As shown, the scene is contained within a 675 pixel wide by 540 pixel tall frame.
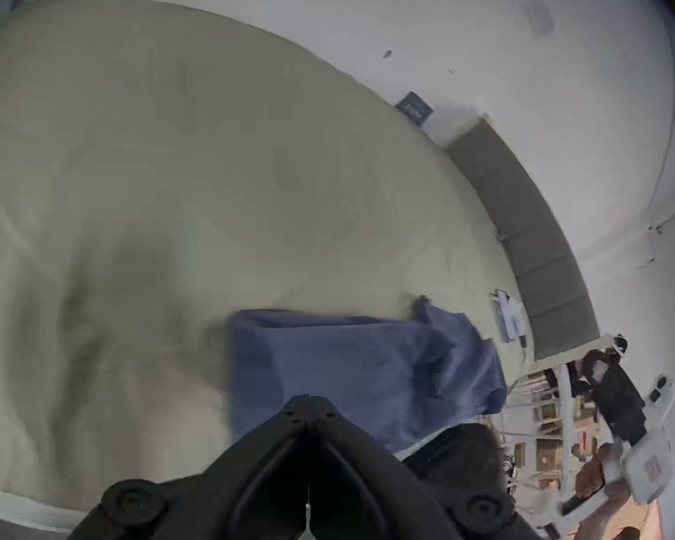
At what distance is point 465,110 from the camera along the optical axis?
1.093 meters

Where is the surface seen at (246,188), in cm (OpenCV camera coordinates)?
(-8.7, -8.2, 23.2)

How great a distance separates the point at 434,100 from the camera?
104.4 cm

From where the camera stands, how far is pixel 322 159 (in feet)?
1.138

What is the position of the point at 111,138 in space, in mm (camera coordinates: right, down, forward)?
(-202, -129, 152)

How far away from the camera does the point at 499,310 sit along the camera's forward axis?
658 mm

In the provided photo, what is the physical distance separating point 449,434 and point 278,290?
0.375 meters

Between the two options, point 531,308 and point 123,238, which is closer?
point 123,238

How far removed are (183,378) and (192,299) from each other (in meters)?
0.055

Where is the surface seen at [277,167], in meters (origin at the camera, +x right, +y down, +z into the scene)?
(-0.067, -0.119, 0.275)

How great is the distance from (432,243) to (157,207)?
45.0 centimetres

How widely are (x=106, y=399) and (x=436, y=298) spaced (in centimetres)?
42.3

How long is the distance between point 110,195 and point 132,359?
0.420 feet

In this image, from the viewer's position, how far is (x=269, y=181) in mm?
257

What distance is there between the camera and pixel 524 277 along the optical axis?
2.723ft

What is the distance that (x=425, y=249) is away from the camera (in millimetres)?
440

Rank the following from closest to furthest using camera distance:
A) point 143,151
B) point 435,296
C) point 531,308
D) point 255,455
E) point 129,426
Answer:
1. point 255,455
2. point 129,426
3. point 143,151
4. point 435,296
5. point 531,308

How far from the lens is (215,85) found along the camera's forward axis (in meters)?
0.276

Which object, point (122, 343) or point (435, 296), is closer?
point (122, 343)

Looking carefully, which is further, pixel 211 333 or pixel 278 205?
pixel 278 205

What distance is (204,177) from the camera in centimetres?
20.5

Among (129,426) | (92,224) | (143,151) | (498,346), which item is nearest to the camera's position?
(129,426)

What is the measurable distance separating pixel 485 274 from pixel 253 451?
2.493ft
